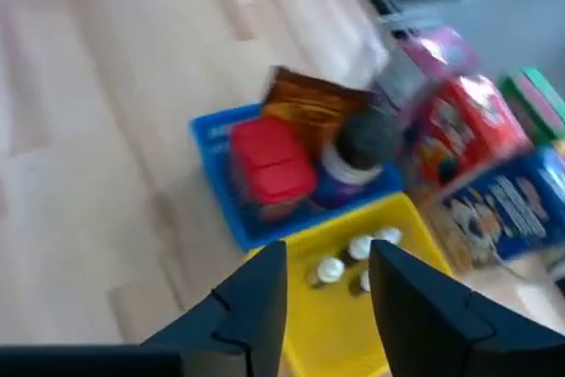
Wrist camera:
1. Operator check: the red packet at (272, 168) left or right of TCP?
Left
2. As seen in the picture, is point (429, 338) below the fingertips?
Yes
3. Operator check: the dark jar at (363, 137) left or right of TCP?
Right
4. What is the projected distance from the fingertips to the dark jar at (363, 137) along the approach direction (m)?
0.191m
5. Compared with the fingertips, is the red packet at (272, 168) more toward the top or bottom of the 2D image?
Top
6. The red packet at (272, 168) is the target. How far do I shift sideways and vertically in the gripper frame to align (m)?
0.029m left, 0.031m down
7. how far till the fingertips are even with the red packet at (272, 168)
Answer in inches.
7.2in
